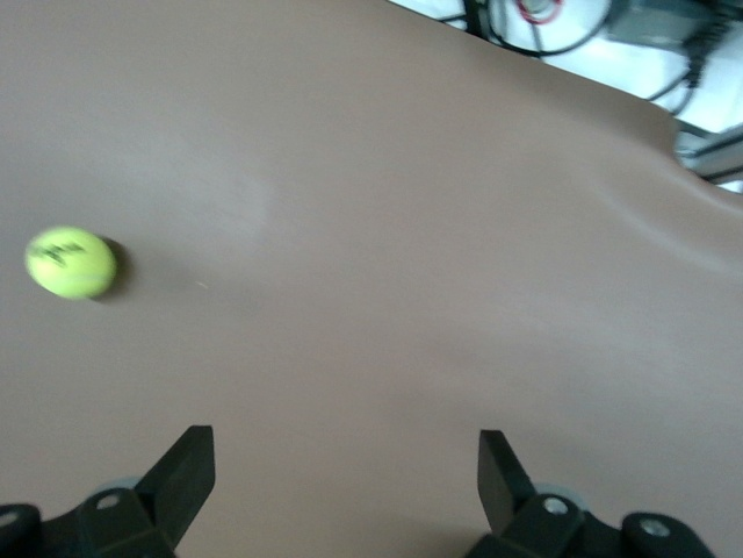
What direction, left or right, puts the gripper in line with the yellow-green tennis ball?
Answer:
Left
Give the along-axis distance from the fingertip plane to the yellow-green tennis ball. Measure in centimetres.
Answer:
26.9 cm
